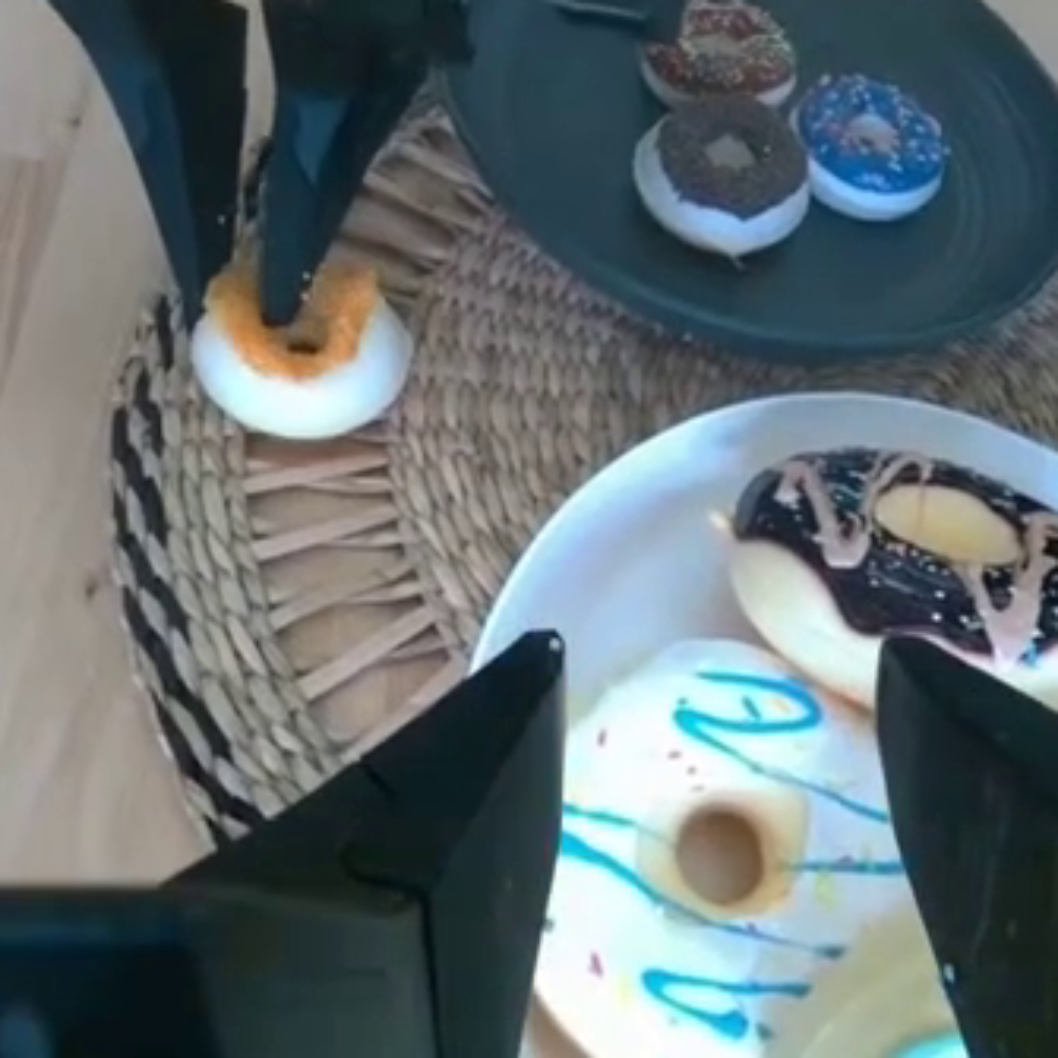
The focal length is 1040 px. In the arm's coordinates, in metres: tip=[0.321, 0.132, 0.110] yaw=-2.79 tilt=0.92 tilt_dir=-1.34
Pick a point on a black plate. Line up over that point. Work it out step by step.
Black plate: at (955, 260)
Going straight down, the gripper lands at: (619, 878)
Gap right in the picture ≈ 0.099 m
Gap up in the picture ≈ 0.184 m
Picture right, in the arm's axes = (cos(yaw), sin(yaw)) = (cos(-2.79), sin(-2.79)) = (-0.939, -0.344)
Picture up, in the arm's axes = (-sin(yaw), cos(yaw)) = (0.344, -0.939)
Move = gap right * picture right + gap up * picture up = 0.099 * (-0.939, -0.344) + 0.184 * (0.344, -0.939) = (-0.030, -0.207) m
Target = tip + move = (0.321, 0.132) + (-0.030, -0.207) = (0.291, -0.075) m
Distance to move = sqrt((-0.030)^2 + (-0.207)^2) = 0.209 m
Lined up already (within 0.02 m)? 0.209 >= 0.02, so no
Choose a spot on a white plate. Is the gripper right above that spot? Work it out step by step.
White plate: at (579, 576)
Going straight down, the gripper lands at: (619, 878)
Gap right in the picture ≈ -0.008 m
Gap up in the picture ≈ 0.067 m
Picture right, in the arm's axes = (cos(yaw), sin(yaw)) = (cos(-2.79), sin(-2.79)) = (-0.939, -0.344)
Picture up, in the arm's axes = (-sin(yaw), cos(yaw)) = (0.344, -0.939)
Move = gap right * picture right + gap up * picture up = -0.008 * (-0.939, -0.344) + 0.067 * (0.344, -0.939) = (0.031, -0.060) m
Target = tip + move = (0.321, 0.132) + (0.031, -0.060) = (0.352, 0.072) m
Distance to move = sqrt(0.031^2 + (-0.060)^2) = 0.068 m
Lined up (within 0.02 m)? 0.068 >= 0.02, so no
